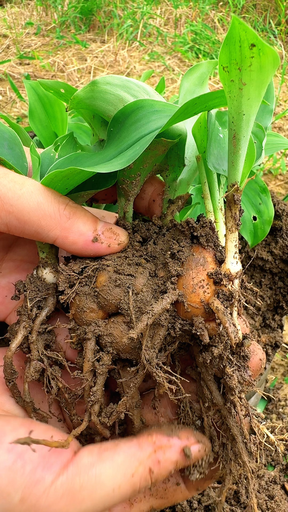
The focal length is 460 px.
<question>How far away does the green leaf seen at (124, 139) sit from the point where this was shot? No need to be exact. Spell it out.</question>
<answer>Eight inches</answer>
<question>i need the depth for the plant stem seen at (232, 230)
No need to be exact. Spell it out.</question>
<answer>Eight inches</answer>
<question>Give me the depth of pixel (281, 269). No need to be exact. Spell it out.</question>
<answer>Eleven inches</answer>
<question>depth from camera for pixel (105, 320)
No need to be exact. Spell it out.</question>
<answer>Eight inches</answer>
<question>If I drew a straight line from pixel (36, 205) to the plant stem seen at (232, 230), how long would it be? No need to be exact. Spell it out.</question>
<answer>Three inches</answer>
